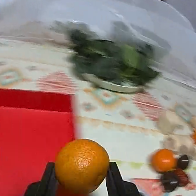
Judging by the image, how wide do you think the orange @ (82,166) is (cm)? approximately 3.5 cm
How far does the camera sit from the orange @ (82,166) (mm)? approximately 109 mm
